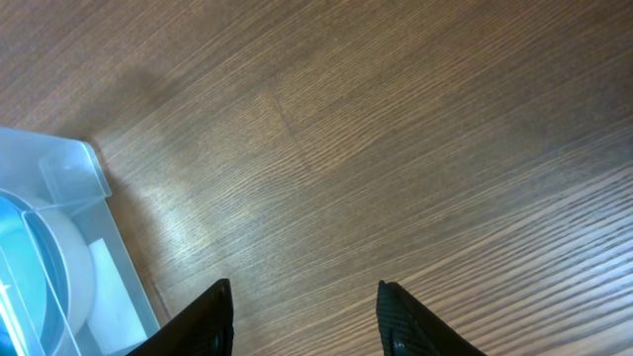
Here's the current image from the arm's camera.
Question: Lateral offset, tool tip to the container at column 75, row 310 (mm)? Reply in plain English.
Answer: For the container at column 75, row 310: 229 mm left.

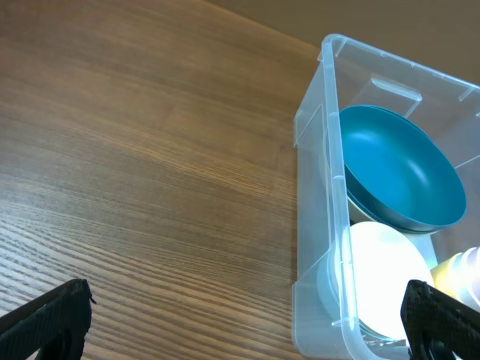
Question: Lateral offset, tool tip to the dark blue bowl at column 404, row 185 (mm)? Reply in plain English.
Answer: For the dark blue bowl at column 404, row 185: 227 mm right.

